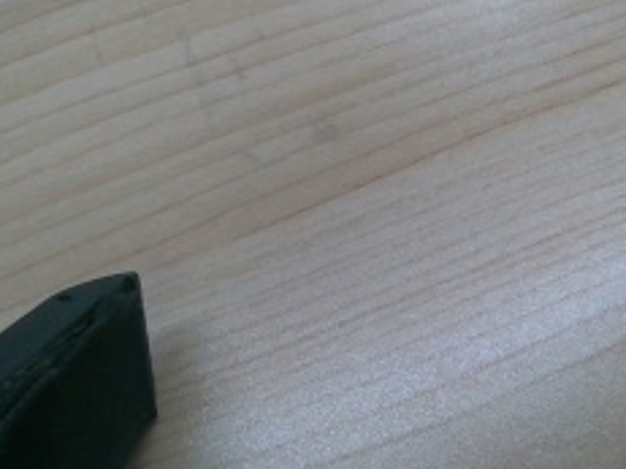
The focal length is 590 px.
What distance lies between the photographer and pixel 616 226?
0.347 feet

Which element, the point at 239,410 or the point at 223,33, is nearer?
the point at 239,410

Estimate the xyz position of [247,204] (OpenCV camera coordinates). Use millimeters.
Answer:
(-12, -6, 117)

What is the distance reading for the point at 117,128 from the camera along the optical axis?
12.9 centimetres

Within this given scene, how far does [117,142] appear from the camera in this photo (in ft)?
0.417

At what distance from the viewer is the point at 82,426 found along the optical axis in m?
0.071

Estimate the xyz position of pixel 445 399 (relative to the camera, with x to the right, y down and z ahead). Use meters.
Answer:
(0.022, 0.027, 0.094)

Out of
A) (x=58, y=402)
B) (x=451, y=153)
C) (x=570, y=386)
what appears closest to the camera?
(x=58, y=402)

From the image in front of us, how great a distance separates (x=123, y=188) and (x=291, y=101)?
0.039m

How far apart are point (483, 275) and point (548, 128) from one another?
37mm

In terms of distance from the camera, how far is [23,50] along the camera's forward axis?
14.2 centimetres

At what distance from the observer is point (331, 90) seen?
0.128m

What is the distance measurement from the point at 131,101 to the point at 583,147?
0.313 ft

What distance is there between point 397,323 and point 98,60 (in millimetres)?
90

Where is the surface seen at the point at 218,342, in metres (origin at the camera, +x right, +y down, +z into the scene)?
(-0.016, 0.019, 0.104)

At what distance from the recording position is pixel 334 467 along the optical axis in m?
0.091

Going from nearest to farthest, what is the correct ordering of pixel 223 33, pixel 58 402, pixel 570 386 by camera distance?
pixel 58 402 → pixel 570 386 → pixel 223 33

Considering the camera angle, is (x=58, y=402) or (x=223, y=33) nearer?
(x=58, y=402)

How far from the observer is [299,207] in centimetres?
11.5

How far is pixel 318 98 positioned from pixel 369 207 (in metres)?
0.029

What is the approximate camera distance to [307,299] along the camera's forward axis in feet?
0.347
